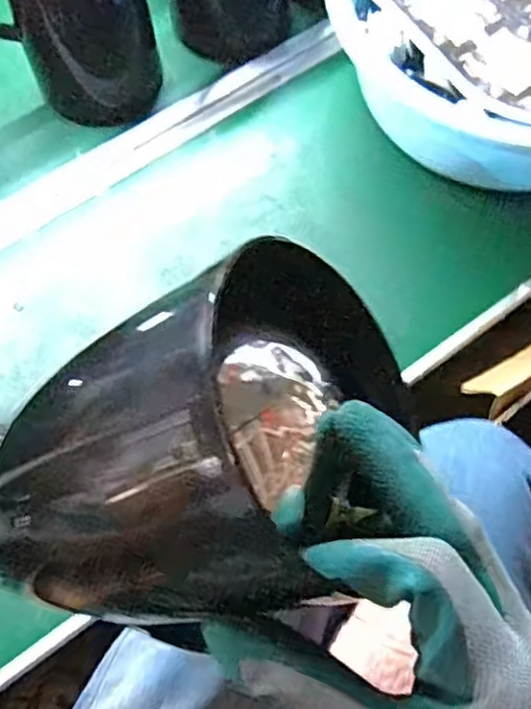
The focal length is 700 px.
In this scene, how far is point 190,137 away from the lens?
28.74 inches

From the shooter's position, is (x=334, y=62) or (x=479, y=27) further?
(x=334, y=62)

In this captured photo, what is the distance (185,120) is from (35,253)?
0.21m

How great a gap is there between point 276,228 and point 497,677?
0.52 m

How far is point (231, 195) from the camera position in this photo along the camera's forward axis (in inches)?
27.29

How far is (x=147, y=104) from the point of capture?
750 millimetres

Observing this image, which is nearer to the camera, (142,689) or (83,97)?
(142,689)

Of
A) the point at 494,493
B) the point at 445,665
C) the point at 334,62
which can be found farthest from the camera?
the point at 334,62

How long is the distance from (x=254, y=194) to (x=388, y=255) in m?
0.15

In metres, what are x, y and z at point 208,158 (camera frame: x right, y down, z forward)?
(-0.059, -0.202, 0.714)

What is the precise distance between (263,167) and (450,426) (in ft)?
1.15

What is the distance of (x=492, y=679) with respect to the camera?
20.6cm

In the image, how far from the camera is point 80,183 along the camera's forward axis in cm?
70.4

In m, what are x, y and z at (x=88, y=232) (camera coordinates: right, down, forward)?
(-0.172, -0.119, 0.677)

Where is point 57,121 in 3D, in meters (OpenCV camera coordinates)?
(-0.215, -0.242, 0.719)

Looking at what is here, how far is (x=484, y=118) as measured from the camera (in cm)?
60.7

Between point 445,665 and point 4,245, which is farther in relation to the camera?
point 4,245

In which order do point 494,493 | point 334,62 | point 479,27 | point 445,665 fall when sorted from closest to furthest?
1. point 445,665
2. point 494,493
3. point 479,27
4. point 334,62

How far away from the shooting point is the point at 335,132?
709 mm

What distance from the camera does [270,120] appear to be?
0.73 m

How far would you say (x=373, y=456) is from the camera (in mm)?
245

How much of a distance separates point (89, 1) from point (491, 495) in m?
0.55

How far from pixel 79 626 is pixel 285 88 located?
0.56 meters
